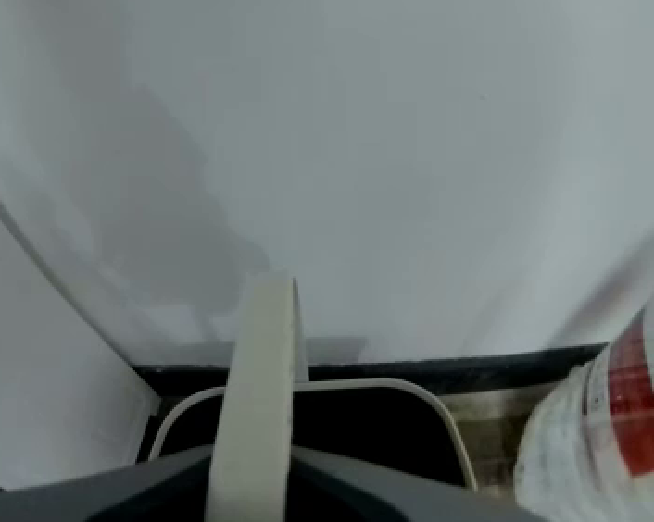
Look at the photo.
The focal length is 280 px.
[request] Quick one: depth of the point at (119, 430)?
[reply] approximately 28.0 cm
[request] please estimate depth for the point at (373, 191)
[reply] approximately 20.6 cm
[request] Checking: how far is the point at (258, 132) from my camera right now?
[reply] approximately 17.1 cm
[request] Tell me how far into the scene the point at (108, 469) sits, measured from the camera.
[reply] approximately 23.7 cm
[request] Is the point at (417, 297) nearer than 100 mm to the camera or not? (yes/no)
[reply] no
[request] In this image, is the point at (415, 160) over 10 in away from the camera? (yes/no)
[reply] no
